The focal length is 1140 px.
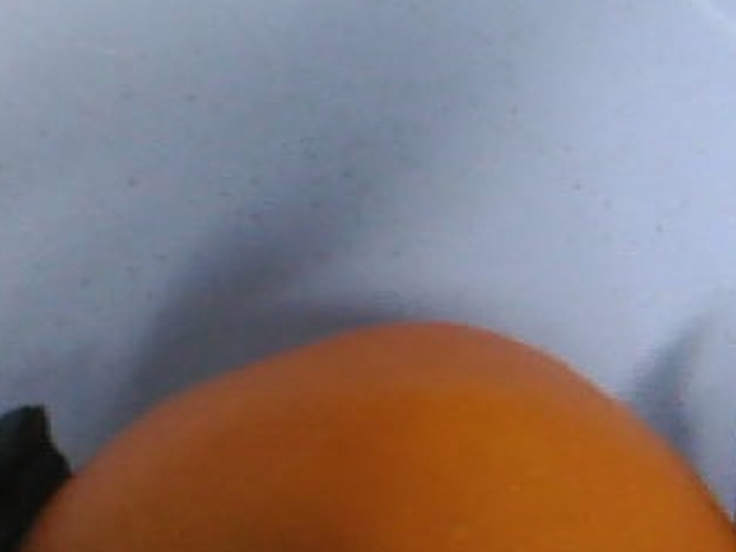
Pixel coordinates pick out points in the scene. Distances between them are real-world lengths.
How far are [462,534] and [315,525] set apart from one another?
1.1cm

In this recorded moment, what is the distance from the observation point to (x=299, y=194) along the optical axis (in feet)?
0.501

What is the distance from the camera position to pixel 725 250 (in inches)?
6.23

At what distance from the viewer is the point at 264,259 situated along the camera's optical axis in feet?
0.495

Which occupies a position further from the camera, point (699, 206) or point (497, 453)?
point (699, 206)

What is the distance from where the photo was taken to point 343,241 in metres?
0.153

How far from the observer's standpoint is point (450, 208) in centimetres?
15.4

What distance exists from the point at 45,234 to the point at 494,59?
65 mm

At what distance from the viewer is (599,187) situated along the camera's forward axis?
6.19 inches

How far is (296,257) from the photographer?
151mm

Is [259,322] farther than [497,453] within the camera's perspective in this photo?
Yes

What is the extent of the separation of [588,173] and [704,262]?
2.1 cm

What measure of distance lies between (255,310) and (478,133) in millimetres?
39

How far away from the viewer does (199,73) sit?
154mm

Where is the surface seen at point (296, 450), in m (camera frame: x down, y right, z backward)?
(0.014, -0.005, -0.089)

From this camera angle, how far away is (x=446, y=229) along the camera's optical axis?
0.154 m

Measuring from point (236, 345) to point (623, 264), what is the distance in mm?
54

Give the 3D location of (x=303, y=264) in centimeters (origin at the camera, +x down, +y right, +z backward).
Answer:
(-0.2, -0.8, -15.1)

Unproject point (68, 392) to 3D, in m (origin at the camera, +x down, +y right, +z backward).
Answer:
(0.015, -0.037, -0.146)

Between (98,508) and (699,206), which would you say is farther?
(699,206)
